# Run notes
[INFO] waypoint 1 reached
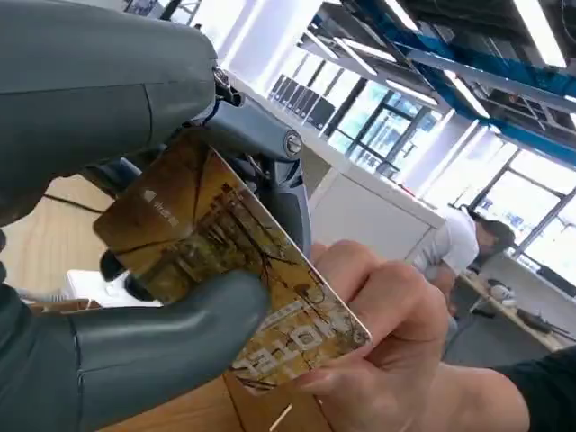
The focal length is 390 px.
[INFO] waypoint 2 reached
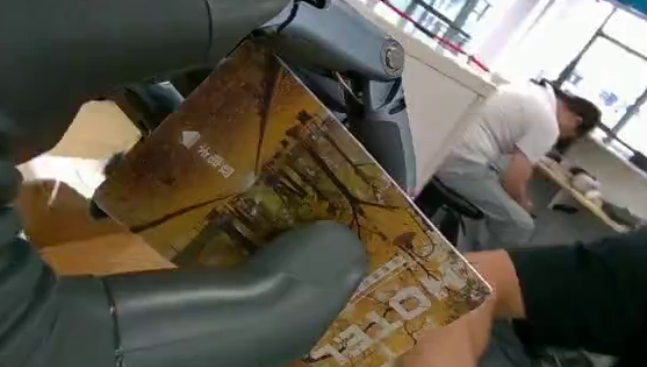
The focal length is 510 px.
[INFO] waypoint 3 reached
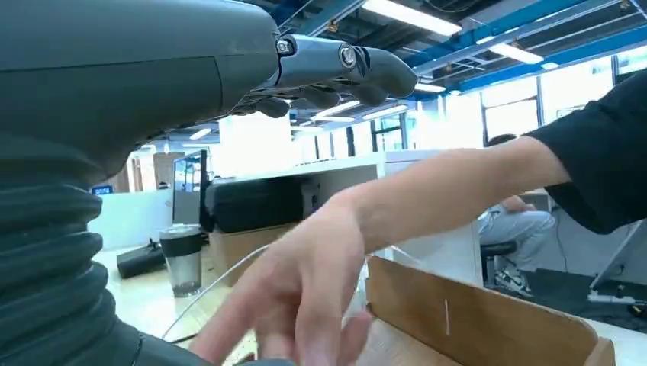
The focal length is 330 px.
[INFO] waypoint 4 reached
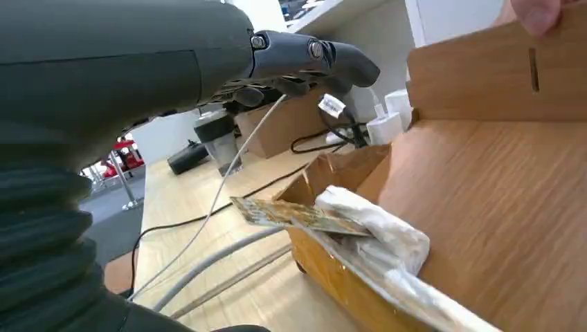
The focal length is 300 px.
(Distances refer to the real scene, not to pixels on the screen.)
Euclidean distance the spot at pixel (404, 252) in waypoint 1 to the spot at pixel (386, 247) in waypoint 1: 3.8cm
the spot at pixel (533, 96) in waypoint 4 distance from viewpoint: 21.2cm
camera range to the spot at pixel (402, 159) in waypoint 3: 44.3cm
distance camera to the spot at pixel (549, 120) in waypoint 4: 21.0cm
